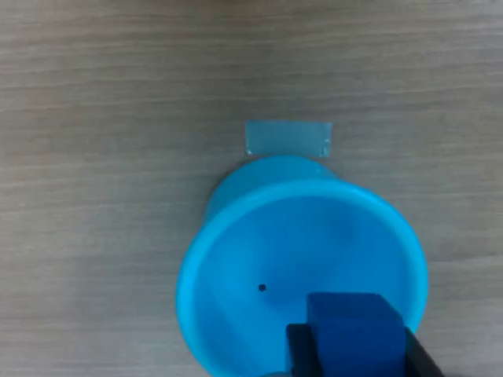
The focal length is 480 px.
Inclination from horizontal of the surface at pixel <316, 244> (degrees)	8
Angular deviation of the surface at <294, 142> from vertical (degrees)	89
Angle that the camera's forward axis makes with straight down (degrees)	19
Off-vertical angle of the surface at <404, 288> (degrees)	9
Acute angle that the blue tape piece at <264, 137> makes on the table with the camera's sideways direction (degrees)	3
